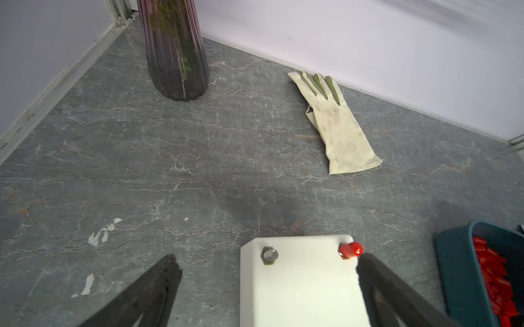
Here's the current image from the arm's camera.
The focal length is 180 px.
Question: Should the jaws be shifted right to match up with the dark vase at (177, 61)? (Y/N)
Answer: N

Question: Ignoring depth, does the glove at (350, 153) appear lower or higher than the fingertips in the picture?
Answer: higher

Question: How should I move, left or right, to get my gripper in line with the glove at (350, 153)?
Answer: right

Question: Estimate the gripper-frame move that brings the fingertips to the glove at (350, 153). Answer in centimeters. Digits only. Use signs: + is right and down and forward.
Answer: [17.9, 7.2, 28.5]

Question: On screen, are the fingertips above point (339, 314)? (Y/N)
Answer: Y

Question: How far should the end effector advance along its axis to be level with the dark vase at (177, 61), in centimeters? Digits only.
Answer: 27.3

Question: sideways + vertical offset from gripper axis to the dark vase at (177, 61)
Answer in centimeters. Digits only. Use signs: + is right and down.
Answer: [-14.1, -8.8]

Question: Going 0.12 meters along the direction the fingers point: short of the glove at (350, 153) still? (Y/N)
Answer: Y

